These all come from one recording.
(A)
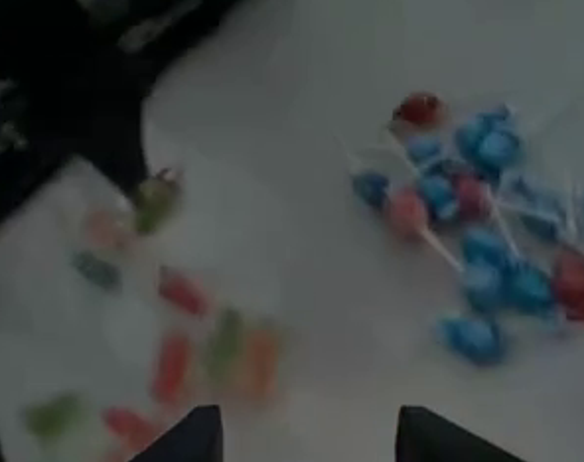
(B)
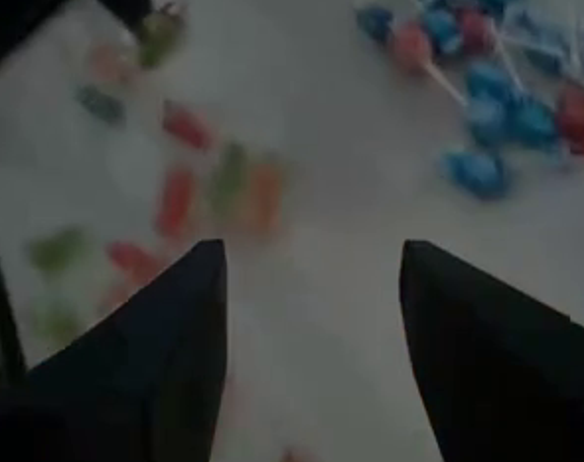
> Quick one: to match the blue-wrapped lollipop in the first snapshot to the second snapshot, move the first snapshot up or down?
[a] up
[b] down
a
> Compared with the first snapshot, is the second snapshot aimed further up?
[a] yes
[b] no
b
